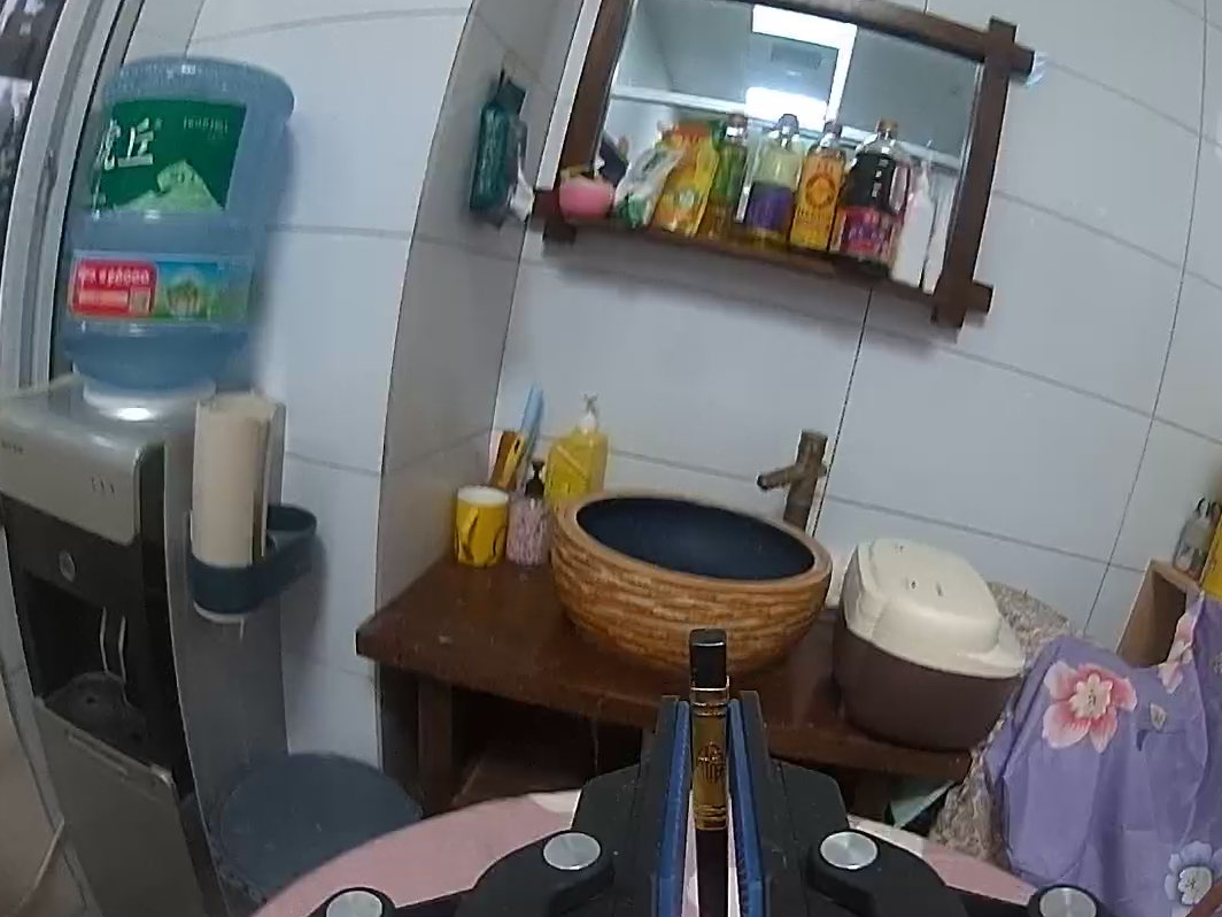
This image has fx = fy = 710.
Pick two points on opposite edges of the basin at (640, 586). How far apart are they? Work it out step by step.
Actual span ≈ 34.0 cm
Edge pixels: (551, 550), (813, 620)
Apparent span = sqrt((813 - 551)^2 + (620 - 550)^2) = 271 px
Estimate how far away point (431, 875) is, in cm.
47.1
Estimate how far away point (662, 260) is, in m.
1.103
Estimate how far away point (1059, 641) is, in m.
0.900
